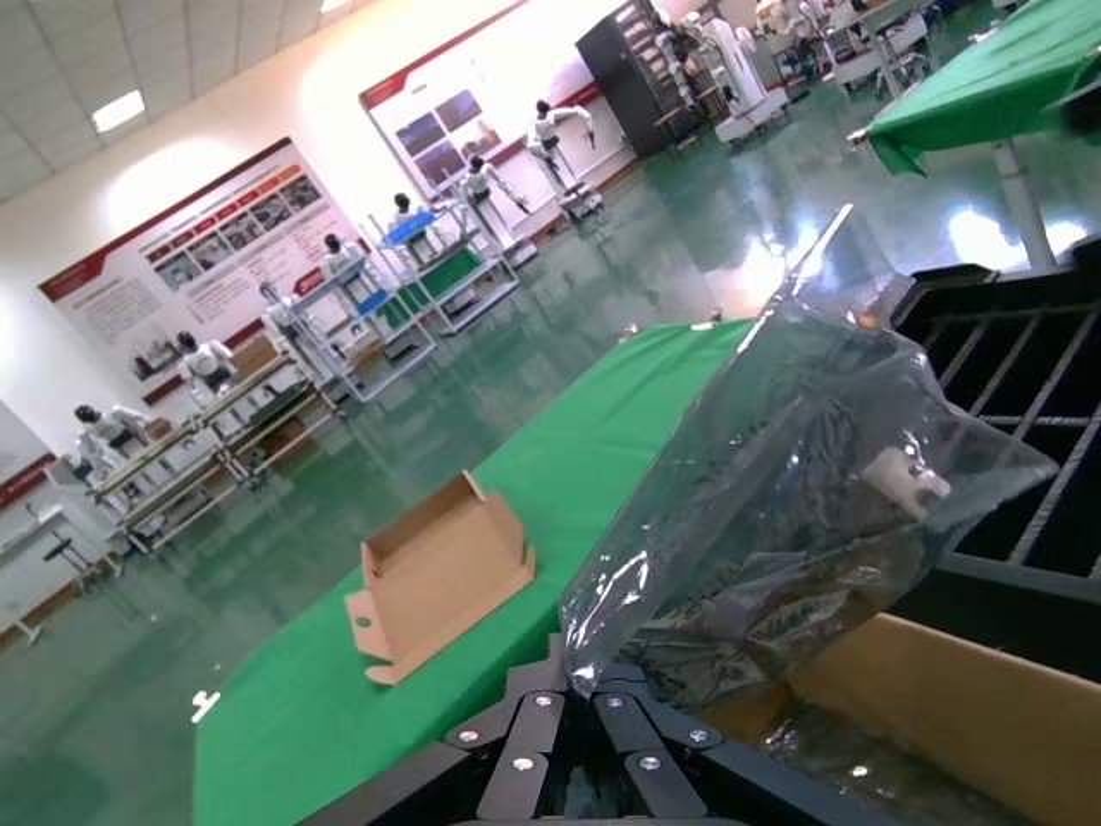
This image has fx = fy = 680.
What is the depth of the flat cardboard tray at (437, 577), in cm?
100.0
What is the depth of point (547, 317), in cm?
585.4
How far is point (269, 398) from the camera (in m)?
7.00
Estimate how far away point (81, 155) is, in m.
7.27
